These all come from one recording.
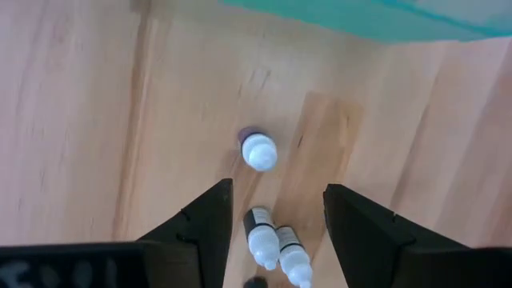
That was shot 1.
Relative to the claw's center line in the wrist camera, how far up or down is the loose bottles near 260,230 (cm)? down 4.1
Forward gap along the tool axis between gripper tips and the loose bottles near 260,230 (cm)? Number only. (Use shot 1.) 2.7
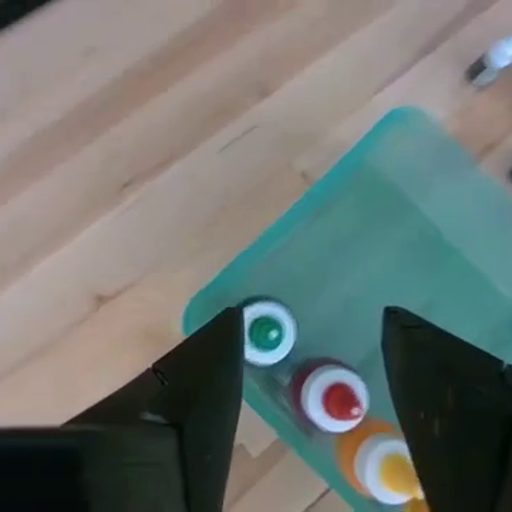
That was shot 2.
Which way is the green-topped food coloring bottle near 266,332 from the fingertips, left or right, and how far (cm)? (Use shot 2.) left 1.6
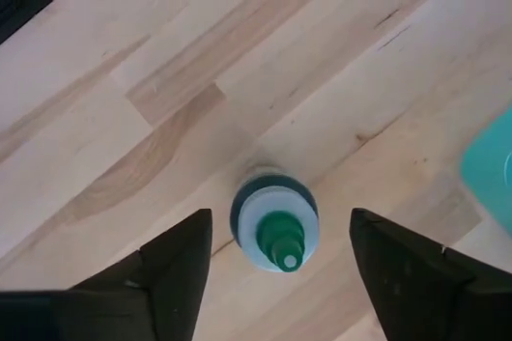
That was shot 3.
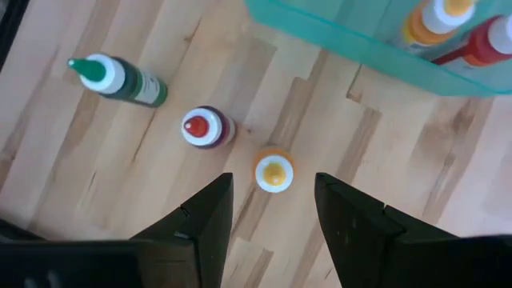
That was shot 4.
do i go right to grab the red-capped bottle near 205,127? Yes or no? no
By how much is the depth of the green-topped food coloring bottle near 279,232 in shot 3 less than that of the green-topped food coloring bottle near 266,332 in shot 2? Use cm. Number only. 10.8
